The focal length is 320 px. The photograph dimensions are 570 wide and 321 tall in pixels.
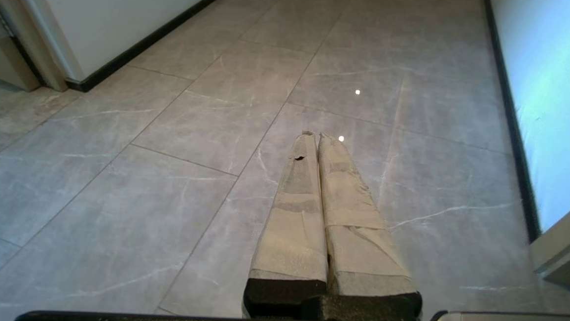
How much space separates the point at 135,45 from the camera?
1.524 meters

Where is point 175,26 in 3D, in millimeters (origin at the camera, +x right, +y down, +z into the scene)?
(-597, -730, 1751)

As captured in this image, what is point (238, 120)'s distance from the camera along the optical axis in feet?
3.939

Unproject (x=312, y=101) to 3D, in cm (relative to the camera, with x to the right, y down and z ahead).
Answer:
(11.3, -23.4, 129.0)

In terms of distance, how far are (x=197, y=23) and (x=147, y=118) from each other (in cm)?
84.9

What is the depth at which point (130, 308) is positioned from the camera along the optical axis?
0.722 m

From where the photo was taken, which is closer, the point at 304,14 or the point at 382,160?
the point at 382,160

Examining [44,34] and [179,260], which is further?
[44,34]

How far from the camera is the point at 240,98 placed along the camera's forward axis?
1301mm

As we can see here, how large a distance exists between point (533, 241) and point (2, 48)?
1.830 meters

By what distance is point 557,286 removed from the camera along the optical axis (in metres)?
0.767

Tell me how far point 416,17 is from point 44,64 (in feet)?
6.245

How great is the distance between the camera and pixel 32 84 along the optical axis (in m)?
1.293

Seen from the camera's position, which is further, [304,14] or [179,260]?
[304,14]

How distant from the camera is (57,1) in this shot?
1.121 meters

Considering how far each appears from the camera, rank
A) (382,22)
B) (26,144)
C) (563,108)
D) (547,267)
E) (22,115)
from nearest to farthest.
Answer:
1. (547,267)
2. (563,108)
3. (26,144)
4. (22,115)
5. (382,22)

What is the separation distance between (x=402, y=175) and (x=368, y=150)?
0.460 ft

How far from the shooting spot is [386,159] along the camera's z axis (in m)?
1.066

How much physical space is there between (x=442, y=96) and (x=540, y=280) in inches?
30.87

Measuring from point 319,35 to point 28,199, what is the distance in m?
1.436

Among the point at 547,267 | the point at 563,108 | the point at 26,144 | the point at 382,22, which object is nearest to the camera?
the point at 547,267

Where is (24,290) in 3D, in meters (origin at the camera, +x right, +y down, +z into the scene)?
(-0.614, 0.306, 0.755)

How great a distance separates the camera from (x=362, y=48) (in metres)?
1.611
